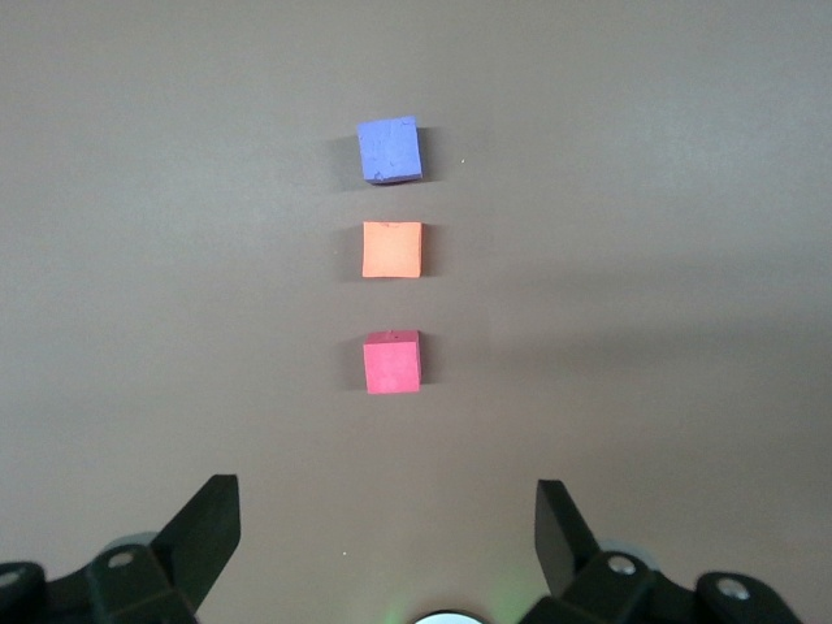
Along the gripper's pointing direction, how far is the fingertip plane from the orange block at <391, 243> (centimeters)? 39 cm.
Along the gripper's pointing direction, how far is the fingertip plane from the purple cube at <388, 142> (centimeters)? 38 cm.
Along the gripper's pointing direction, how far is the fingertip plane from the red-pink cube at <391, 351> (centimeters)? 40 cm.
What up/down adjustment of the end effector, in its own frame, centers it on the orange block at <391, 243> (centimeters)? Up by 11 cm.
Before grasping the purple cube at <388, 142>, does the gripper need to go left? Yes.
